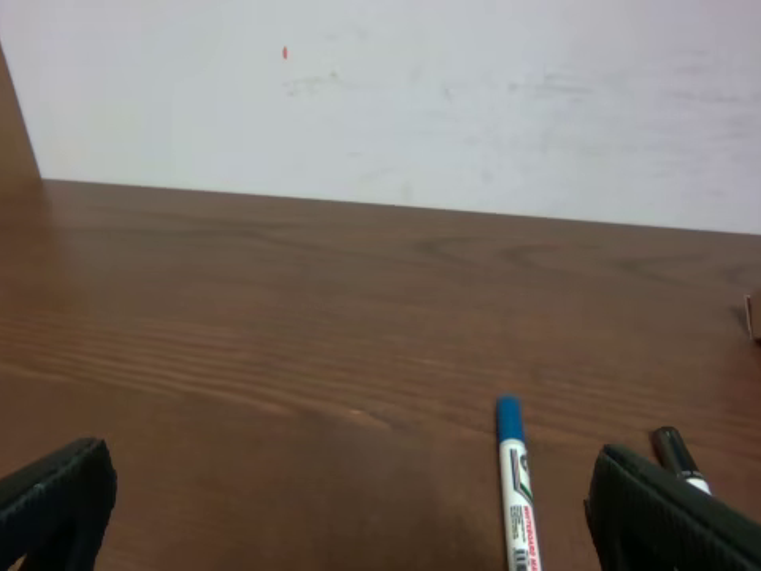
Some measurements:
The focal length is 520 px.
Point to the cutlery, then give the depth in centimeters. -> I'd need a view that shows the cutlery, and this one doesn't.
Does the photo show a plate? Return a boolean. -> false
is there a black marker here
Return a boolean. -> true
